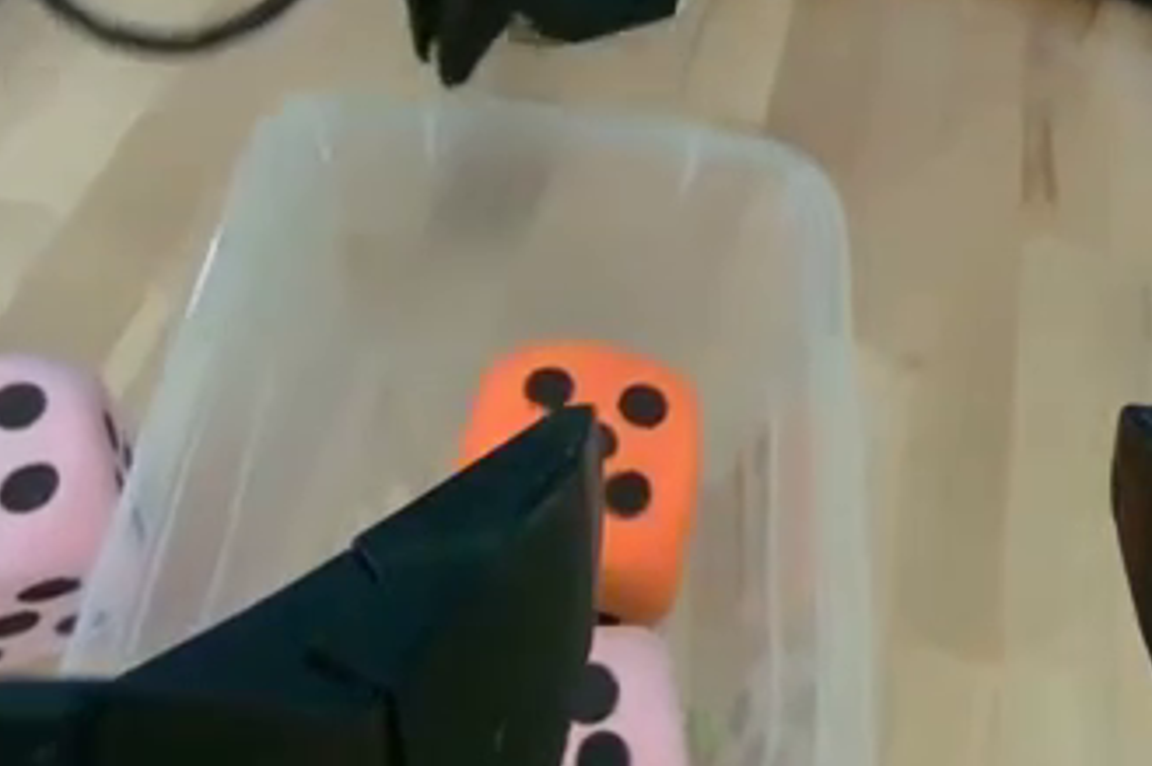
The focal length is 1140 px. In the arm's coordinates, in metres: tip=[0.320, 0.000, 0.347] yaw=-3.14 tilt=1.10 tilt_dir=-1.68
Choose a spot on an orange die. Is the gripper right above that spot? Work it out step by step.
Orange die: at (656, 459)
Going straight down, the gripper lands: below the picture
Error right in the picture ≈ 0.012 m
Error up in the picture ≈ 0.144 m
Picture right, in the arm's axes = (cos(yaw), sin(yaw)) = (cos(-3.14), sin(-3.14)) = (-1.000, -0.002)
Picture up, in the arm's axes = (-sin(yaw), cos(yaw)) = (0.002, -1.000)
Move = error right * picture right + error up * picture up = 0.012 * (-1.000, -0.002) + 0.144 * (0.002, -1.000) = (-0.012, -0.144) m
Target = tip + move = (0.320, 0.000) + (-0.012, -0.144) = (0.308, -0.144) m
Distance to move = sqrt((-0.012)^2 + (-0.144)^2) = 0.144 m
Lined up (within 0.02 m)? 0.144 >= 0.02, so no
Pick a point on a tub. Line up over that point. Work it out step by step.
Tub: at (817, 285)
Going straight down, the gripper lands: below the picture
Error right in the picture ≈ 0.050 m
Error up in the picture ≈ 0.174 m
Picture right, in the arm's axes = (cos(yaw), sin(yaw)) = (cos(-3.14), sin(-3.14)) = (-1.000, -0.002)
Picture up, in the arm's axes = (-sin(yaw), cos(yaw)) = (0.002, -1.000)
Move = error right * picture right + error up * picture up = 0.050 * (-1.000, -0.002) + 0.174 * (0.002, -1.000) = (-0.050, -0.174) m
Target = tip + move = (0.320, 0.000) + (-0.050, -0.174) = (0.270, -0.174) m
Distance to move = sqrt((-0.050)^2 + (-0.174)^2) = 0.181 m
Lined up to begin with (within 0.02 m)? 0.181 >= 0.02, so no
